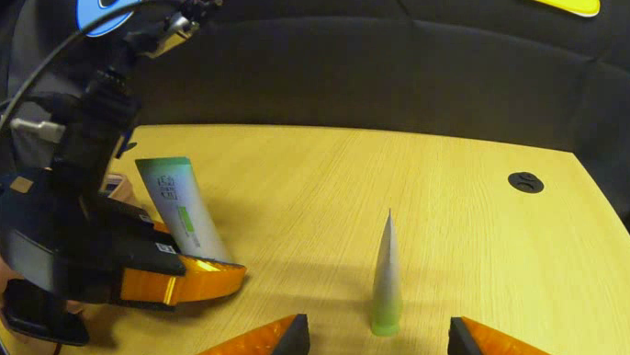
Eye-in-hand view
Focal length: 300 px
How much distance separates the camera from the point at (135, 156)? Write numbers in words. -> fifty-nine centimetres
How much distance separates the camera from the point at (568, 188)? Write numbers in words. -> thirty-one centimetres
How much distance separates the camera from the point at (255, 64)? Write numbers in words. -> forty-nine centimetres
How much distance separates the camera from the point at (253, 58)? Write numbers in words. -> forty-eight centimetres
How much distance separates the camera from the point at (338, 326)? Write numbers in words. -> twenty-one centimetres
